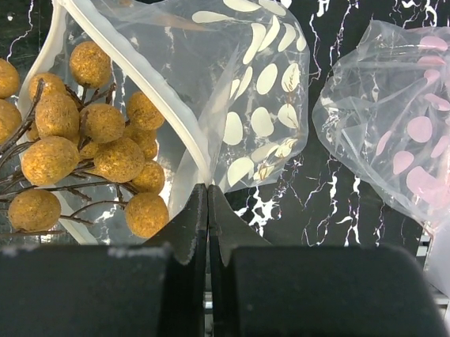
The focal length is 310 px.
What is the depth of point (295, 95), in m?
0.359
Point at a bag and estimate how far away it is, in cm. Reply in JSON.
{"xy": [386, 115], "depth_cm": 29.7}
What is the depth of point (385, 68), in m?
0.328
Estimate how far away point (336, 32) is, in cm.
36.7
